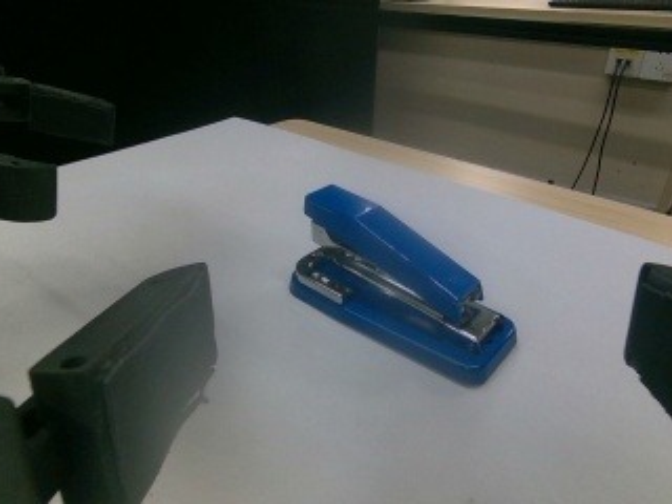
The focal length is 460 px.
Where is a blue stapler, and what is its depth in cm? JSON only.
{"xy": [376, 278], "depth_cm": 25.4}
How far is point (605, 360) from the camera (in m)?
0.234
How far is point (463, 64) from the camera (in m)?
1.465
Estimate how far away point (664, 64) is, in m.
1.158
